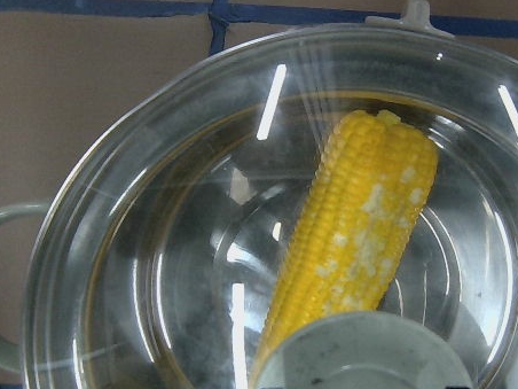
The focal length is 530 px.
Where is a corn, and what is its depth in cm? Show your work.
Location: (371, 185)
Edge pixels: (295, 232), (396, 269)
Size in the image = √((396 − 295)² + (269 − 232)²) = 108 px
Physical size ≈ 4.9 cm
Depth = focal length × physical size ÷ size in the image = 530 × 4.9 ÷ 108 = 24.0 cm
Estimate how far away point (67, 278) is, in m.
0.20
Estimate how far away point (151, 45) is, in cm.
30.2
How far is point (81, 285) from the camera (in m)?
0.20
